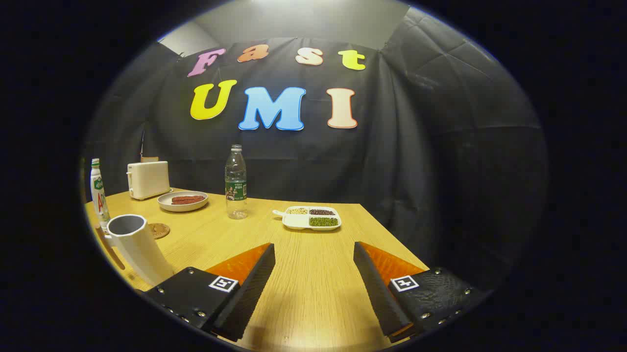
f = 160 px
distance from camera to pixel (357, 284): 18 cm.
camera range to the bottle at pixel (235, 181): 38 cm.
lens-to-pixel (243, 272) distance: 9 cm.
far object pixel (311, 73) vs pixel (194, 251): Pixel (311, 73).
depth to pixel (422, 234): 65 cm.
